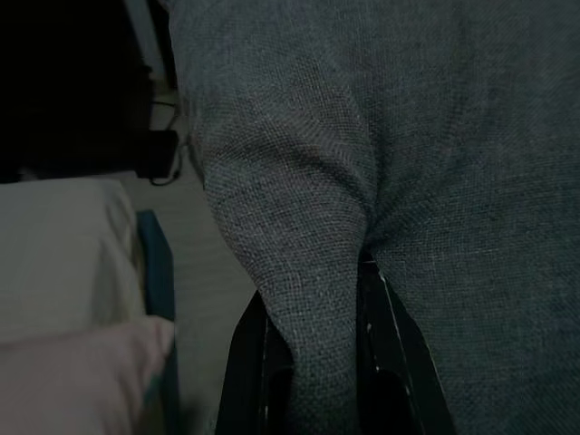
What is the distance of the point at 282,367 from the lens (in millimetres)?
66

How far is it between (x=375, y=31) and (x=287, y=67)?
3.0 centimetres

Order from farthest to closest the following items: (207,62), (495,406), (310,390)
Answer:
(207,62) > (495,406) > (310,390)

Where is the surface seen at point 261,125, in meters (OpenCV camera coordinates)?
(-0.008, -0.022, 0.090)

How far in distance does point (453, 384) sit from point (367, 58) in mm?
89

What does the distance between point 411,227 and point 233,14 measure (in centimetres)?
8.1

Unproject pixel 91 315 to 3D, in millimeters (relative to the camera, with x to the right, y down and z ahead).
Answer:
(-268, 131, 488)

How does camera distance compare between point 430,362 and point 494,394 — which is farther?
point 494,394

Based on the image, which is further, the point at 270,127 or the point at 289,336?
the point at 270,127

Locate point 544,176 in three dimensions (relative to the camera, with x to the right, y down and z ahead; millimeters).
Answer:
(69, -11, 102)

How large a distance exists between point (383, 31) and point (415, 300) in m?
0.076

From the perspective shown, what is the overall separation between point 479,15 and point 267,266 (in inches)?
3.85

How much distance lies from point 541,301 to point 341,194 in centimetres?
6.0

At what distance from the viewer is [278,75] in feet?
0.321

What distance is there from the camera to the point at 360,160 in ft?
0.310

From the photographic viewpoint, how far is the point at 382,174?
0.335 ft

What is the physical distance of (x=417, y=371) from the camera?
0.217ft

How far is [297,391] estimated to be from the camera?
0.067 meters

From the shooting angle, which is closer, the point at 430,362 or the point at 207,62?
the point at 430,362

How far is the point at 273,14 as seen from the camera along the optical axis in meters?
0.105

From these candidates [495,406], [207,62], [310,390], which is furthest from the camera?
[207,62]

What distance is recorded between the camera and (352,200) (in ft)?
0.293

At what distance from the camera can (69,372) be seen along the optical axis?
32.6cm
